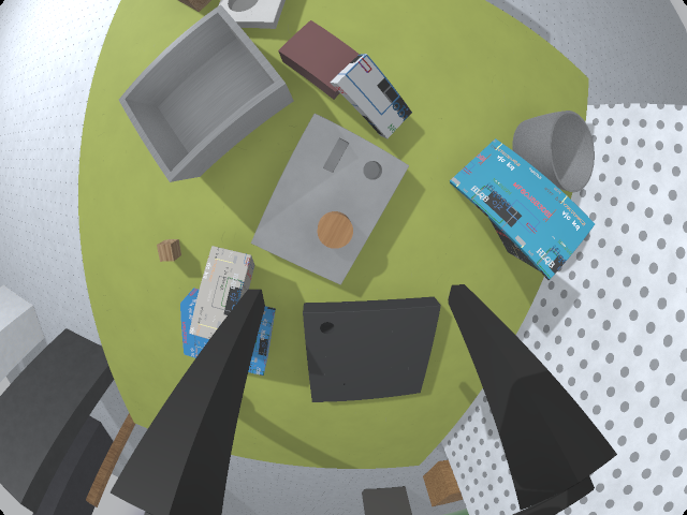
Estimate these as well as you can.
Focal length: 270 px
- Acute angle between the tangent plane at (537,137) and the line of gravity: 4 degrees
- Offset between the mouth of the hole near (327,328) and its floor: 20mm
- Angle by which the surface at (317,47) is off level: 0 degrees
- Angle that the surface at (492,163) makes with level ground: 48 degrees
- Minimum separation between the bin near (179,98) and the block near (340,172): 31mm
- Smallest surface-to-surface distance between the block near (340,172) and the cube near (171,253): 111mm
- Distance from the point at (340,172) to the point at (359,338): 217mm
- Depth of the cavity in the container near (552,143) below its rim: 79mm
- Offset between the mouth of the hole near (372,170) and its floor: 16mm
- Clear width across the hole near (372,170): 21mm
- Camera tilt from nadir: 21 degrees
